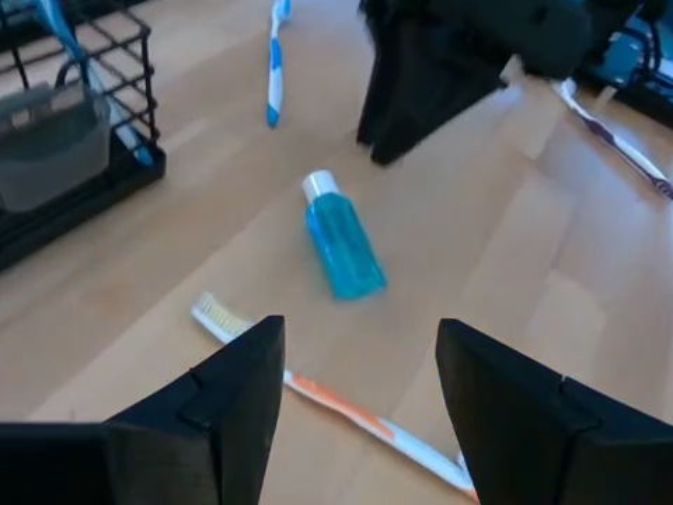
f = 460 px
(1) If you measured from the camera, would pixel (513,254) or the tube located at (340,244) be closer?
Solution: The tube located at (340,244)
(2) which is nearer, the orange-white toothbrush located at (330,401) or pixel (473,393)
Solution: Pixel (473,393)
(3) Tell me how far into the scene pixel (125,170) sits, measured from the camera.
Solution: 27.8 cm
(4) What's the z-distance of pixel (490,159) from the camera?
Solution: 40.4 cm
